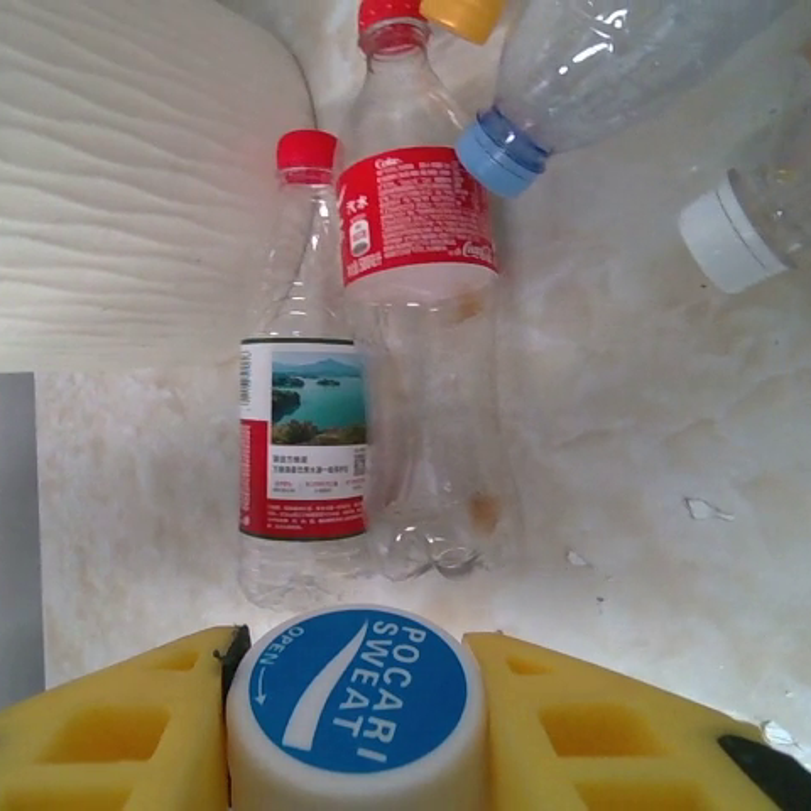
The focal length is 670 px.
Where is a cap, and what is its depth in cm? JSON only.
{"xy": [727, 245], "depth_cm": 17.7}
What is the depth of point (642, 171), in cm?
23.8
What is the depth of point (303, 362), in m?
0.30
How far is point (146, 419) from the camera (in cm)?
52.0
